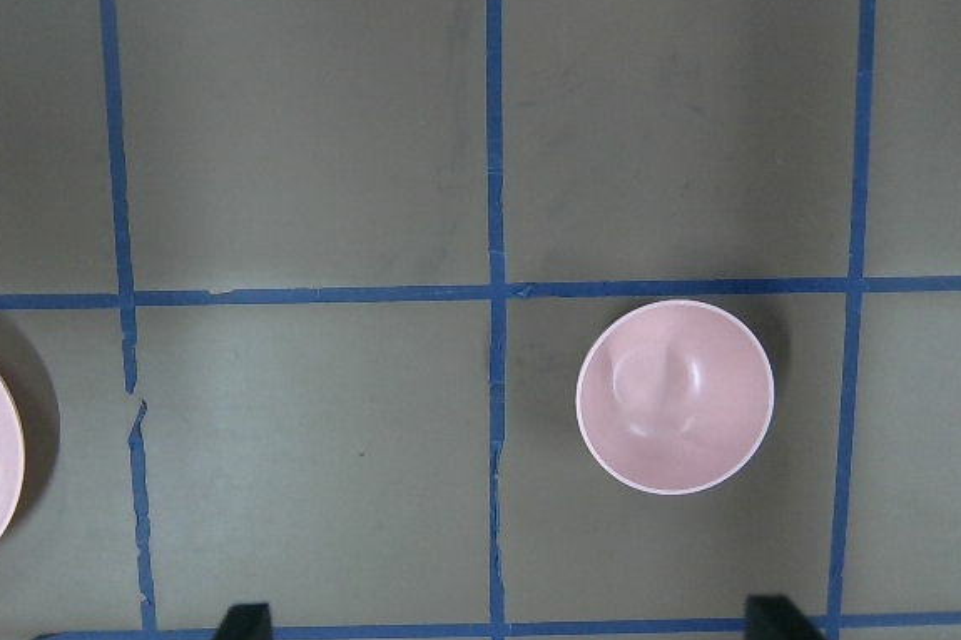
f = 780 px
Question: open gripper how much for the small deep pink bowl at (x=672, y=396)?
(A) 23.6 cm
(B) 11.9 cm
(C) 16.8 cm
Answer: (B)

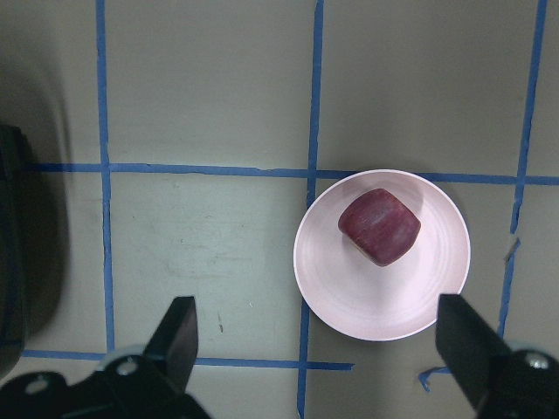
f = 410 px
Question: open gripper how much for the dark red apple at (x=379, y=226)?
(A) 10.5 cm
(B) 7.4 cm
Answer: (B)

